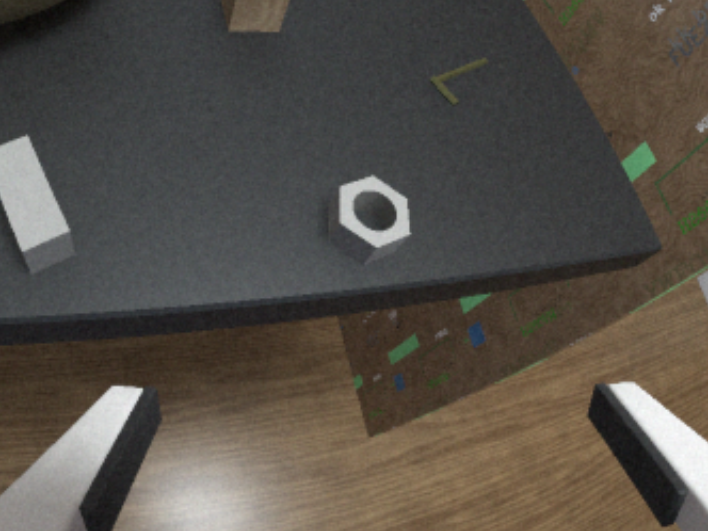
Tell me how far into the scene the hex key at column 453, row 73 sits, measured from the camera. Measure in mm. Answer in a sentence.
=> From the look of it, the hex key at column 453, row 73 is 321 millimeters from the camera.
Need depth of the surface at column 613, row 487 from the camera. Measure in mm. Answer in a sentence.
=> The surface at column 613, row 487 is at a depth of 1197 millimeters.
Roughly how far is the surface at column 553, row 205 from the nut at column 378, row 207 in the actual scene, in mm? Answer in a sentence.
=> From the surface at column 553, row 205 to the nut at column 378, row 207 it is 119 millimeters.
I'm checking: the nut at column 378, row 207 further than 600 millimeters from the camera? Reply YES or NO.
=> NO
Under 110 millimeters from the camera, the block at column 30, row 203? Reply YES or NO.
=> NO
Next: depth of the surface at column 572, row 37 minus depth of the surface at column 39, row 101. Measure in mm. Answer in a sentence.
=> Along the viewing axis, the surface at column 572, row 37 lies beyond the surface at column 39, row 101 by 279 millimeters.
